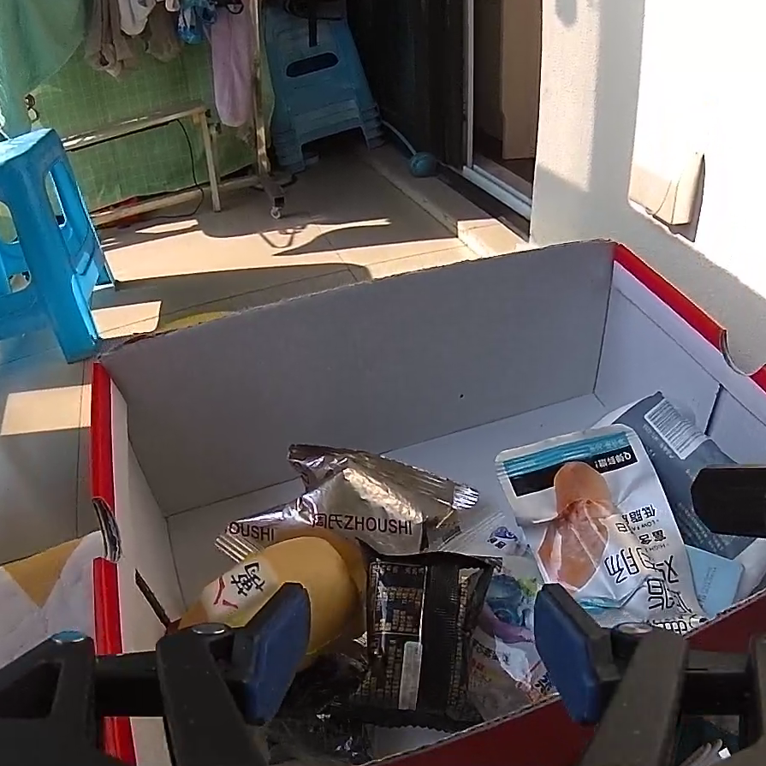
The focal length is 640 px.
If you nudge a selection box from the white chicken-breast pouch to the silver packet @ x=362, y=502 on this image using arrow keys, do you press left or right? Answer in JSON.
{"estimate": "left"}
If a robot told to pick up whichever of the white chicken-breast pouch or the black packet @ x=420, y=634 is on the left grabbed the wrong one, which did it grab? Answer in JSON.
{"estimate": "the white chicken-breast pouch"}
